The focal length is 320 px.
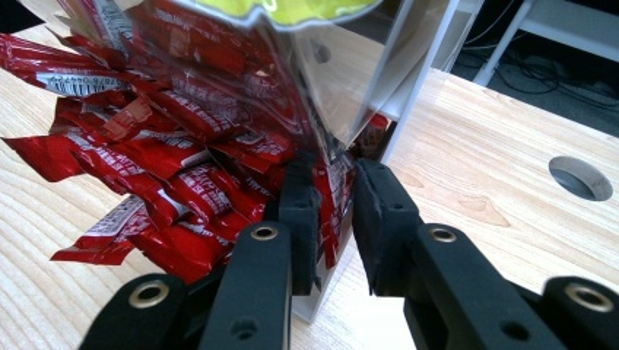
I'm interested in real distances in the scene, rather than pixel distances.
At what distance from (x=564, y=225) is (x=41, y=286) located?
1.145 feet

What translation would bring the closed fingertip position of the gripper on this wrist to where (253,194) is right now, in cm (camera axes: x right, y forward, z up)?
(-2.9, 0.2, -0.1)

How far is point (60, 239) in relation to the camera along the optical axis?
19.6cm

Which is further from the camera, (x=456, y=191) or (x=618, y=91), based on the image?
(x=618, y=91)

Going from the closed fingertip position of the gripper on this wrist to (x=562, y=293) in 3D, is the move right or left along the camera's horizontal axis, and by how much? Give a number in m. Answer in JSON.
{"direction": "right", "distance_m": 0.036}

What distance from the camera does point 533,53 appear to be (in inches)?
67.06

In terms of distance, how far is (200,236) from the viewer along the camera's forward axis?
10.5 centimetres

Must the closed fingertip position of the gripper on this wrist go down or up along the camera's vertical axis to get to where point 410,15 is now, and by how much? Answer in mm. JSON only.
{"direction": "up", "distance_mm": 49}

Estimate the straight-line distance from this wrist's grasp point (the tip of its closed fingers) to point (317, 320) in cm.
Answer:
10.1

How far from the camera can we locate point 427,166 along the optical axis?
0.262 meters

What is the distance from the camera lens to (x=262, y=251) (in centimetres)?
6.5

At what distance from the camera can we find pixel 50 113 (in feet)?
0.874

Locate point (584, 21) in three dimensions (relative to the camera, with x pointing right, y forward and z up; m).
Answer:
(1.158, 1.327, 0.646)

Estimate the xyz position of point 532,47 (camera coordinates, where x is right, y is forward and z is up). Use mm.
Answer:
(1204, 1698, 688)

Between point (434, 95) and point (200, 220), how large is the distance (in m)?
0.290

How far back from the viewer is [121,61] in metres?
0.103

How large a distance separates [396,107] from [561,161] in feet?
0.910

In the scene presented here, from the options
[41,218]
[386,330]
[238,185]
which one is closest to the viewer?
[238,185]

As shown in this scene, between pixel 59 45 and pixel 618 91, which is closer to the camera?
pixel 59 45

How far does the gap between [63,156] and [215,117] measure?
7.5 cm

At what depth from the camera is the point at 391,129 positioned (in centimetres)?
9.1

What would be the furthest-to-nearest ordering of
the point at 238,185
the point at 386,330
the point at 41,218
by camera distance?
the point at 41,218 > the point at 386,330 > the point at 238,185

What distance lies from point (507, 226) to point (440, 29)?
20.1cm

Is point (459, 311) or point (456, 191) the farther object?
point (456, 191)

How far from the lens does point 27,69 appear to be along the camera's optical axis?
0.109 m

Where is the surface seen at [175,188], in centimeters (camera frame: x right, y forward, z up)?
(-4.5, 10.8, -0.5)

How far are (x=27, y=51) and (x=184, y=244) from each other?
0.090 meters
